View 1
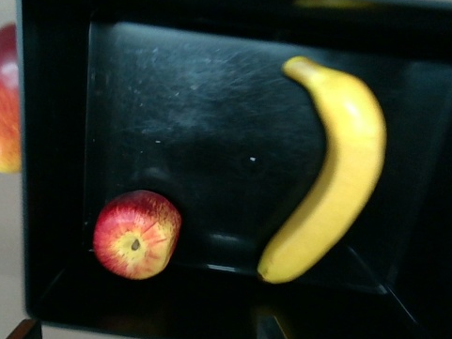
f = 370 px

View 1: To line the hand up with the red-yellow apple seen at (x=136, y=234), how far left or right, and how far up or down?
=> Left: 1.9 cm, up: 1.7 cm.
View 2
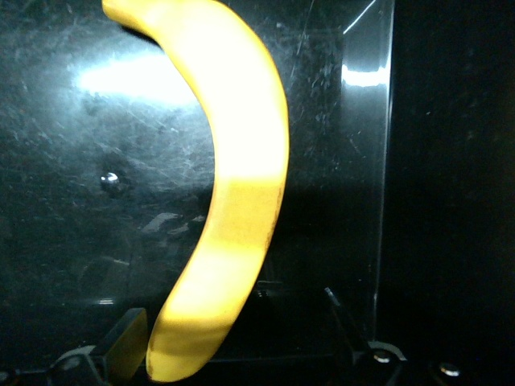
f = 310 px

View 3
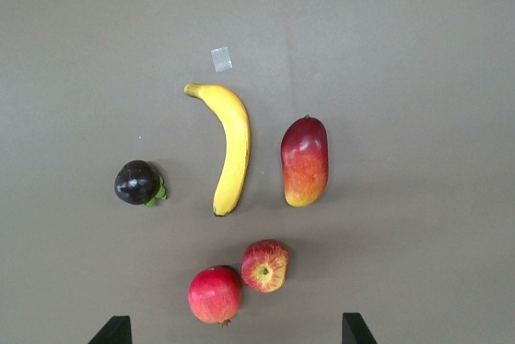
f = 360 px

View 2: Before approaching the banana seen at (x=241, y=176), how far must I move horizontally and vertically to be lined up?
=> Right: 0.3 cm, up: 7.3 cm.
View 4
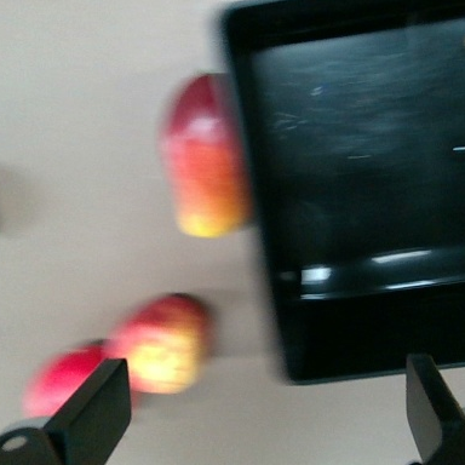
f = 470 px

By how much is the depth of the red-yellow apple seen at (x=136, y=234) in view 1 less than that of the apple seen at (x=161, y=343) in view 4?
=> 7.3 cm.
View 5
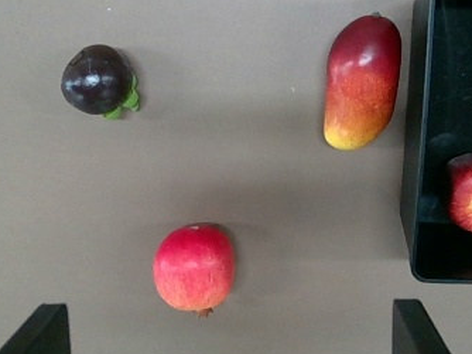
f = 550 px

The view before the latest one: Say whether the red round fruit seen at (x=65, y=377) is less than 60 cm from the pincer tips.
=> Yes.
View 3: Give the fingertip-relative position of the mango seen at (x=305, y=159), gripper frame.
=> Right: 6.6 cm, up: 7.1 cm, forward: 30.0 cm.
